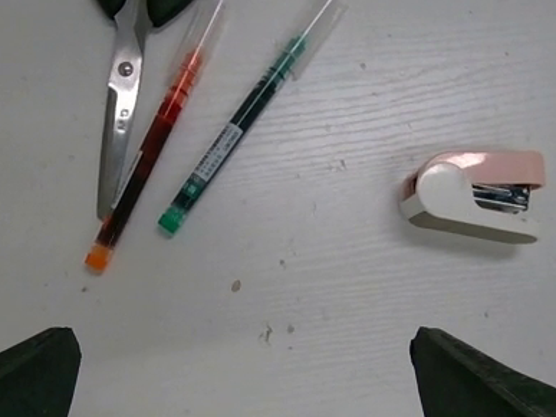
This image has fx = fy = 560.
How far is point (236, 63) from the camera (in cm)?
27.2
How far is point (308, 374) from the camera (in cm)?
26.6
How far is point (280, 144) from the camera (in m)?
0.272
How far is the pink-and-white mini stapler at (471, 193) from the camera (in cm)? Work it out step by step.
Physical size ≈ 3.8 cm
Edge pixels: (471, 151), (471, 235)
Size in the image = 235 − 151 = 84 px
Depth = focal length × physical size / size in the image = 560 × 3.8 / 84 = 25.3 cm
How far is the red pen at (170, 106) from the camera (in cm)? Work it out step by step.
Physical size ≈ 14.4 cm
Edge pixels: (96, 274), (217, 1)
Size in the image = √((217 − 96)² + (274 − 1)²) = 299 px
Depth = focal length × physical size / size in the image = 560 × 14.4 / 299 = 27.0 cm
